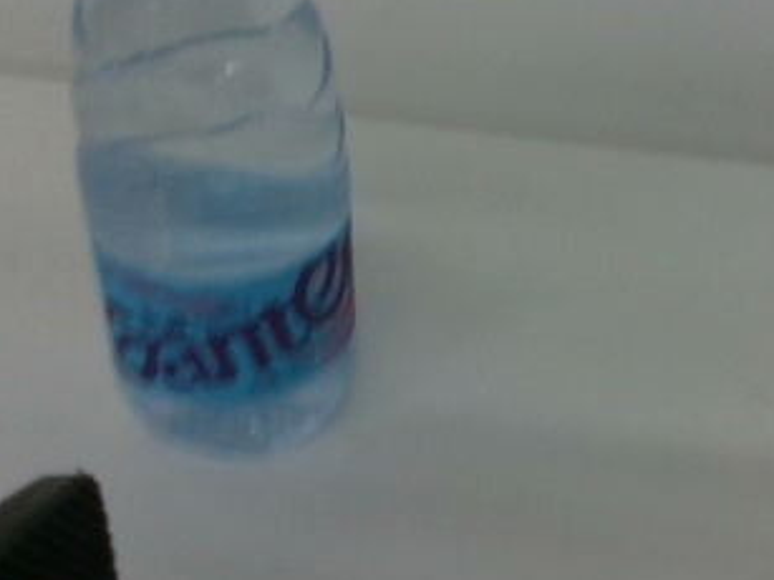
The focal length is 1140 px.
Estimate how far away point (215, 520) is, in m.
0.30
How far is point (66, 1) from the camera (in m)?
0.53
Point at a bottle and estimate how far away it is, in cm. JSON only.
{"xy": [210, 160], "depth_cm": 26.1}
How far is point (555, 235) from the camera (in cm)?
42.1
